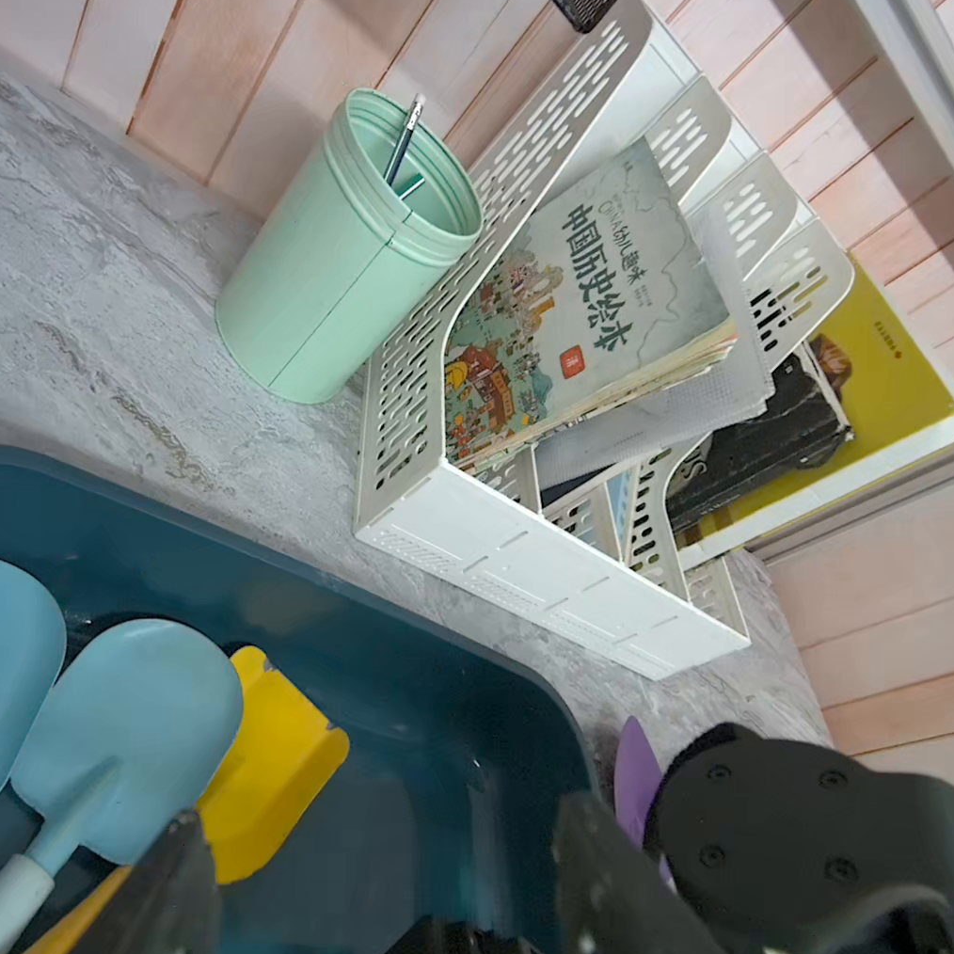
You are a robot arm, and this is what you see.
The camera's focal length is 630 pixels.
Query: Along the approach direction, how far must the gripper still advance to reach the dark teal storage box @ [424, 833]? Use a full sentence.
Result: The remaining forward travel before the fingers are even with the dark teal storage box @ [424, 833] is 0.153 m.
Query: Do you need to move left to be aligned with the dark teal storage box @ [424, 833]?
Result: nope
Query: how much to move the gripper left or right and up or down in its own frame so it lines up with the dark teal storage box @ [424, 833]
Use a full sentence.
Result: The alignment correction needed for the dark teal storage box @ [424, 833] in the tool frame is 0.020 m to the right and 0.221 m down.
